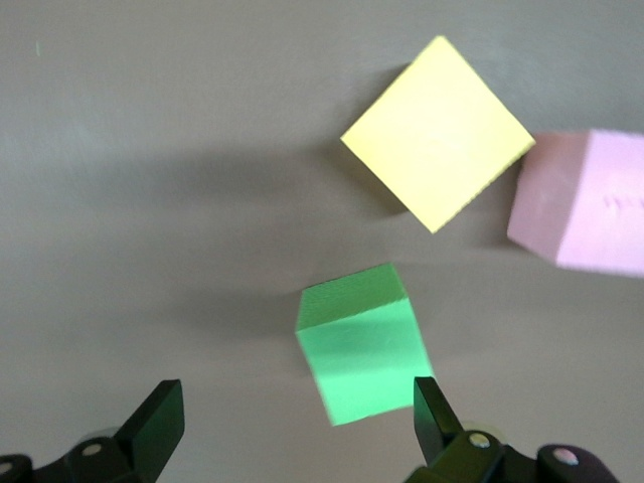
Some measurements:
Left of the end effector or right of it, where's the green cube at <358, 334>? Right.
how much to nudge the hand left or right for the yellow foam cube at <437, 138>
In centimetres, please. Right by 6.1 centimetres.
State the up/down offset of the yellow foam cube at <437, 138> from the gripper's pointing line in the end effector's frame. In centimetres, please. Up by 10.4 centimetres.
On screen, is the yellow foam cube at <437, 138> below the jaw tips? No.
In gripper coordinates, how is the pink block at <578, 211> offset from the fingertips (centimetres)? Right by 12.7 centimetres, up by 7.2 centimetres and forward by 2.0 centimetres.
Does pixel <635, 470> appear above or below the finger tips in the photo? Below.
